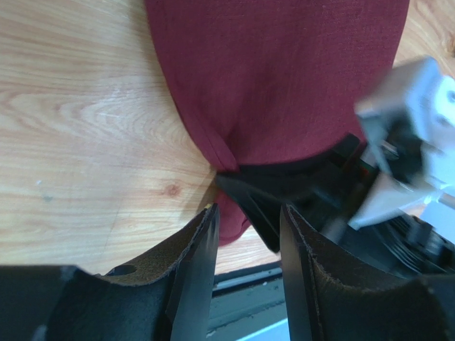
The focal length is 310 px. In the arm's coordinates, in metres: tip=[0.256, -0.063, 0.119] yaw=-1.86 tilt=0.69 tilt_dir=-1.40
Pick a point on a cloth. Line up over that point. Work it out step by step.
Cloth: at (272, 60)
Where the gripper would land: (161, 130)
Gap right in the image ~ 0.099 m
Gap up in the image ~ 0.035 m
Image right, in the arm's axes = (cos(yaw), sin(yaw)) = (cos(-1.86), sin(-1.86)) = (-0.285, -0.958)
Image up, in the arm's axes = (-sin(yaw), cos(yaw)) = (0.958, -0.285)
Move = gap right * image right + gap up * image up = 0.099 * (-0.285, -0.958) + 0.035 * (0.958, -0.285) = (0.005, -0.105) m
Goal = tip + move = (0.256, -0.063) + (0.005, -0.105) = (0.261, -0.168) m
Distance to move = sqrt(0.005**2 + (-0.105)**2) = 0.105 m
Already lined up (within 0.02 m)? 0.105 >= 0.02, so no
